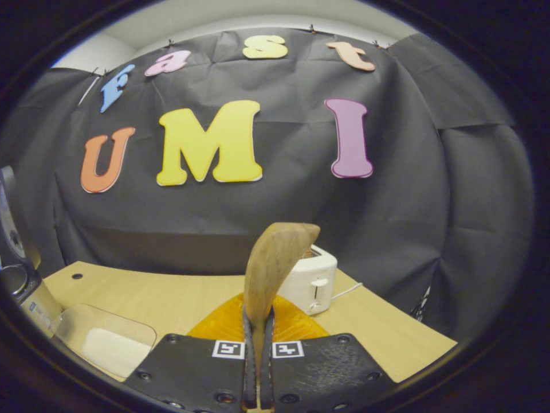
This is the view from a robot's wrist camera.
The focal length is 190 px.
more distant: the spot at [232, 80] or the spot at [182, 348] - The spot at [232, 80].
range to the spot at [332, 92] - 22in.
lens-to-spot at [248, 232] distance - 22in.
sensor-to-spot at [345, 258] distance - 24in.
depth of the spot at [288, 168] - 22in.
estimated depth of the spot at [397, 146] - 22in.
